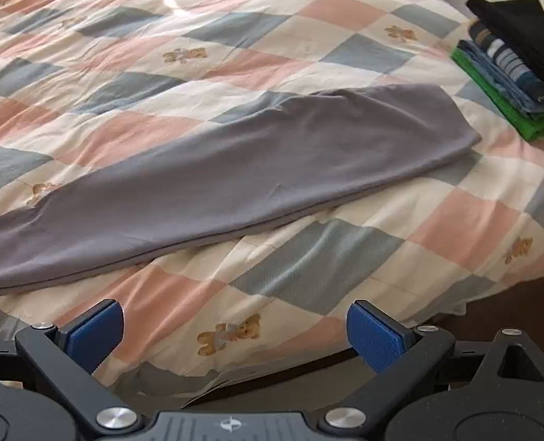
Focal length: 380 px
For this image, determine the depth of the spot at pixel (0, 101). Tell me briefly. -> About 57 cm from the camera.
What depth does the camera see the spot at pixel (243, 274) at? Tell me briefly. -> Roughly 43 cm from the viewpoint.
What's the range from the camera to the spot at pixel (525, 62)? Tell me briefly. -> Around 59 cm.
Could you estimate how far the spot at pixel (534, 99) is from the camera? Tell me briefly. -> The camera is 60 cm from the spot at pixel (534, 99).
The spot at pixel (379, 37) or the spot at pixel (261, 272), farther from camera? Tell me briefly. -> That would be the spot at pixel (379, 37).
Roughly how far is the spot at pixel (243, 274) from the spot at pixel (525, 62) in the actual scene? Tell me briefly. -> It comes to 67 cm.
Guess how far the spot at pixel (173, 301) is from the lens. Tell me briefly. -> Roughly 41 cm.
